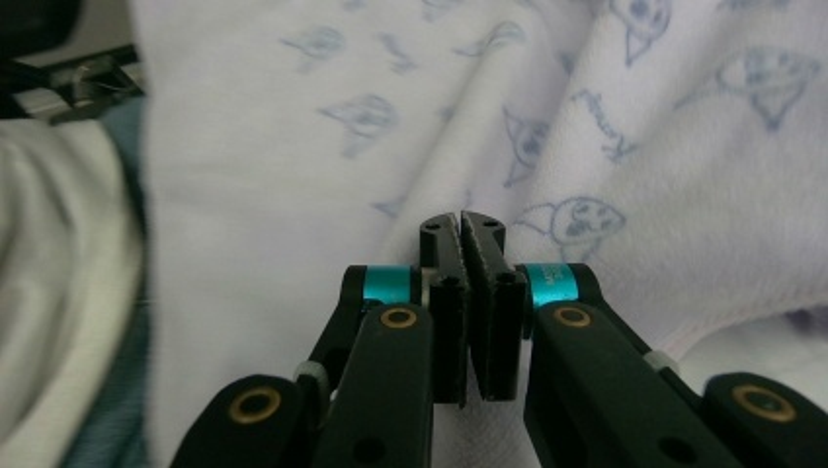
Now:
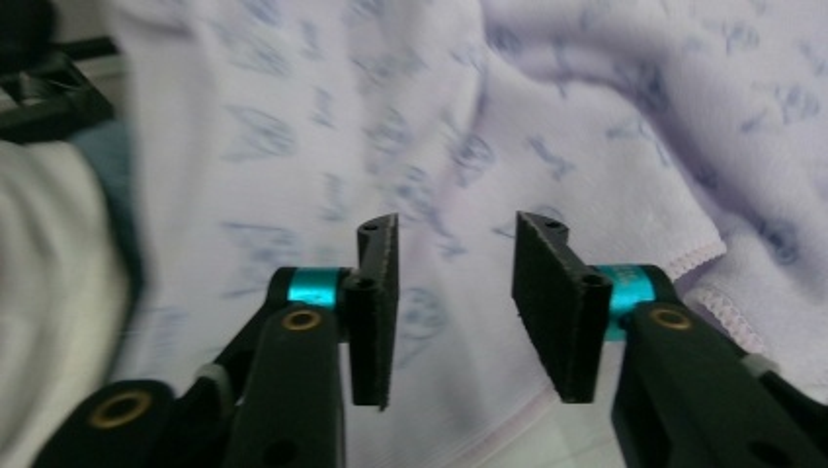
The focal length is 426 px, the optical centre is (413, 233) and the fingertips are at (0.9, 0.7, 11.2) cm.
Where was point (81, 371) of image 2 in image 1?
[98, 338]
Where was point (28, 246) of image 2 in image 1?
[48, 214]
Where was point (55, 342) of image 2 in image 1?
[71, 308]
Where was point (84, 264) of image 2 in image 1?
[102, 231]
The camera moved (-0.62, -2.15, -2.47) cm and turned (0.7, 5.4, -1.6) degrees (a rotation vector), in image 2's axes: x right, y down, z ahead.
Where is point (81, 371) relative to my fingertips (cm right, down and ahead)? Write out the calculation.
Match in image 1: (98, 338)
Lens distortion: small
Corrected for the turn = (98, 338) rotated by (-0.7, -5.4, 1.6) degrees = (27, 342)
Shift in x = 27 - 81 = -54 px
Pixels from centre = 27 - 413 = -386 px
Depth = (focal length * move right - pixels from centre * move ahead) / shift = (426 * (-0.62) - (-386) * (-2.47)) / (-54) = (-264.12 - 953.42) / (-54) = -1217.54 / (-54) = 22.5 cm
Right of the camera ~ -17.7 cm
Down from the camera ~ 7.4 cm
From the fingertips = (right, down, depth) - fingertips = (-17.7, 7.4, 22.5) - (0.9, 0.7, 11.2) = (-18.6, 6.7, 11.3) cm
Between the fingers? no
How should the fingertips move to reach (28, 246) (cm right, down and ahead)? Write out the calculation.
Match in image 1: (48, 214)
Lens distortion: small
Corrected for the turn = (48, 214) rotated by (-0.7, -5.4, 1.6) degrees = (-27, 206)
Shift in x = -27 - 28 = -55 px
Pixels from centre = -27 - 413 = -440 px
Depth = (focal length * move right - pixels from centre * move ahead) / shift = (426 * (-0.62) - (-440) * (-2.47)) / (-55) = (-264.12 - 1086.8) / (-55) = -1350.92 / (-55) = 24.6 cm
Right of the camera ~ -22.5 cm
Down from the camera ~ 0.8 cm
From the fingertips = (right, down, depth) - fingertips = (-22.5, 0.8, 24.6) - (0.9, 0.7, 11.2) = (-23.4, 0.1, 13.4) cm
Between the fingers? no
